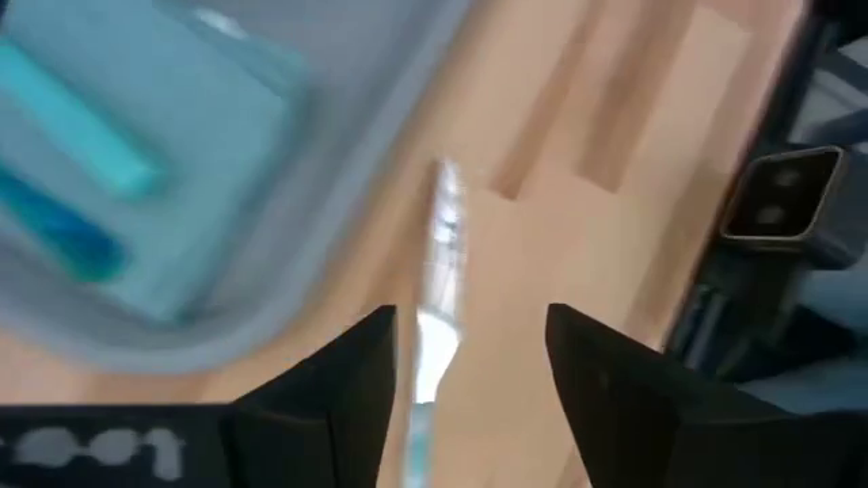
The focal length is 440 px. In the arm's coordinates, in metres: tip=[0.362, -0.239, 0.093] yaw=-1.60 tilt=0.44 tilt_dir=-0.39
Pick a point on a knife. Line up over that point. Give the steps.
Knife: pixel (441, 244)
Spot straight below the gripper: (427, 302)
Offset right in the picture ≈ 0.006 m
Offset up in the picture ≈ 0.026 m
Picture right, in the arm's axes = (cos(yaw), sin(yaw)) = (cos(-1.60), sin(-1.60)) = (-0.029, -1.000)
Picture up, in the arm's axes = (-sin(yaw), cos(yaw)) = (1.000, -0.029)
Move = offset right · picture right + offset up · picture up = 0.006 · (-0.029, -1.000) + 0.026 · (1.000, -0.029) = (0.026, -0.007) m
Target = tip + move = (0.362, -0.239) + (0.026, -0.007) = (0.388, -0.246) m
Distance to move = √(0.026² + (-0.007)²) = 0.027 m
Already lined up (within 0.02 m)? 0.027 ≥ 0.02, so no
